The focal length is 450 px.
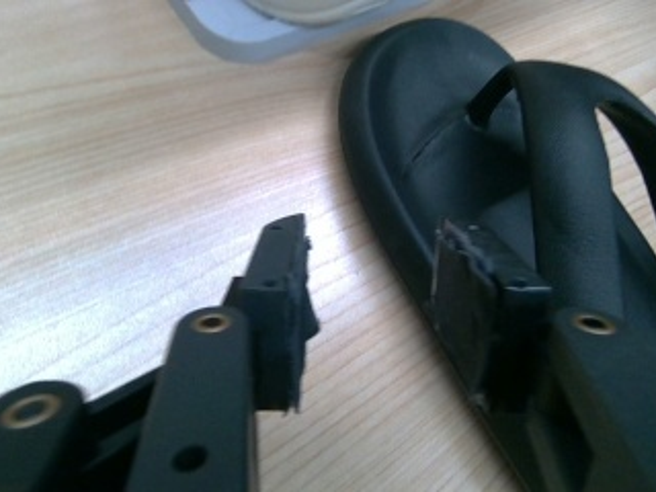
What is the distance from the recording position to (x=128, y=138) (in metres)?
0.169

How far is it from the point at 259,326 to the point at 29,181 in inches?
4.89

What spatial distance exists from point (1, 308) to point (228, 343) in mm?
110

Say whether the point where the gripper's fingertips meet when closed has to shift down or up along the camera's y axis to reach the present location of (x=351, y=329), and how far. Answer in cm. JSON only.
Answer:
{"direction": "down", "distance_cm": 2.9}

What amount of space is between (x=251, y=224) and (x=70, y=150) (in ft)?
0.230

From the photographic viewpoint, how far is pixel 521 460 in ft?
0.487

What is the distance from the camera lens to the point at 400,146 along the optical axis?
182 millimetres

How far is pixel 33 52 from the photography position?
6.74 inches

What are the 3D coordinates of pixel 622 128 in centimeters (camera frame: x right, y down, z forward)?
(11.6, -4.7, 17.4)

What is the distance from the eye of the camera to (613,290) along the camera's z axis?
0.137 meters

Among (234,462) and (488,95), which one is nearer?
(234,462)

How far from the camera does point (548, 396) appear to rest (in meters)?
0.073

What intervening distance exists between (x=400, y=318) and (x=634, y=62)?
0.247 meters

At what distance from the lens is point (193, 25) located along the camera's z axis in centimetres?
19.0

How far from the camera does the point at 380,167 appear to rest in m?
0.170

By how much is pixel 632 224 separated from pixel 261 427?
17.2 cm

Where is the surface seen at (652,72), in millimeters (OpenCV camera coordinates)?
(209, -111, 284)

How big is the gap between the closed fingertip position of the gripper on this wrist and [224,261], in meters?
0.070

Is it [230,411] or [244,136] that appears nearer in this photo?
[230,411]

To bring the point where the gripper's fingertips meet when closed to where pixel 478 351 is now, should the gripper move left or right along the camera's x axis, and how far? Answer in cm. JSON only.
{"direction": "right", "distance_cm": 1.8}

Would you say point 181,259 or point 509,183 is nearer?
point 181,259

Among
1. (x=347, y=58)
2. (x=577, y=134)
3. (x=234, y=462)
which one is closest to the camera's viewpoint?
(x=234, y=462)

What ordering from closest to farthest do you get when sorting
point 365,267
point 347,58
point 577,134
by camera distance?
1. point 577,134
2. point 365,267
3. point 347,58

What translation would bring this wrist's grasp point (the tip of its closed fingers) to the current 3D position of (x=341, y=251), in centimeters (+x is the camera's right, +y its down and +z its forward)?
(-0.5, 0.0, 6.5)

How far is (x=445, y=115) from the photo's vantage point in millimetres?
197

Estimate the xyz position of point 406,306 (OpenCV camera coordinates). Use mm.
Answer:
(31, 24, 176)

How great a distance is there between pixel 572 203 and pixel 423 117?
0.246ft
